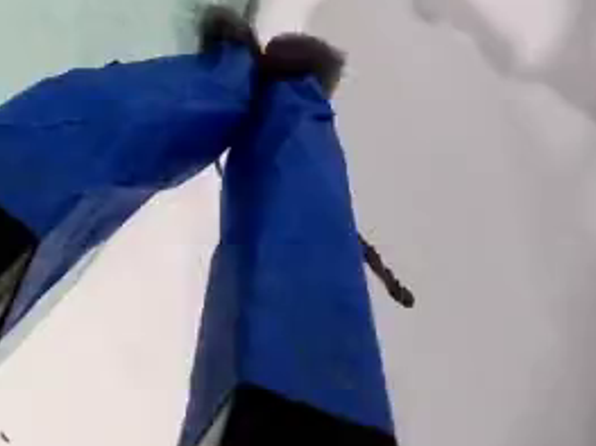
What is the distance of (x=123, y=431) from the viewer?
0.314 metres

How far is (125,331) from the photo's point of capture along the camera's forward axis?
12.15 inches

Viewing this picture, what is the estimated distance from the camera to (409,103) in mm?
236

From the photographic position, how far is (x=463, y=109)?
0.747 feet

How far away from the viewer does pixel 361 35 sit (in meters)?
0.242

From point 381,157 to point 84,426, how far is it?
0.136 meters

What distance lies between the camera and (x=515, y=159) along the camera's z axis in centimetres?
22.2

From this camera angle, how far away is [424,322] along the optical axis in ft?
0.794

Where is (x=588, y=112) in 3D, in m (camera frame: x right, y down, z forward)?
(0.054, -0.021, 0.210)

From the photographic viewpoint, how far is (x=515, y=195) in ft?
0.732

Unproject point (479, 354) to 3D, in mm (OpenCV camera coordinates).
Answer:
(37, 27, 234)

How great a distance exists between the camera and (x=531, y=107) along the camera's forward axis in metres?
0.218

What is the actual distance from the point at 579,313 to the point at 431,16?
66mm

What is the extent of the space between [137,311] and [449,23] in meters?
0.126

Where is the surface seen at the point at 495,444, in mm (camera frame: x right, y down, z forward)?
(40, 46, 234)
